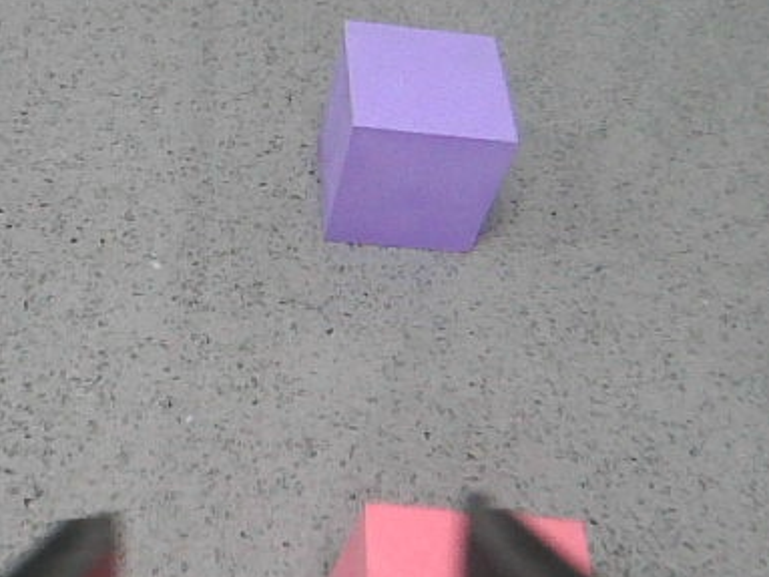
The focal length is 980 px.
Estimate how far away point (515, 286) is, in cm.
39.3
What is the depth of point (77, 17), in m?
0.458
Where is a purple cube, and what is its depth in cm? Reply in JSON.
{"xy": [420, 129], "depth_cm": 35.0}
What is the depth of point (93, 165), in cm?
40.1
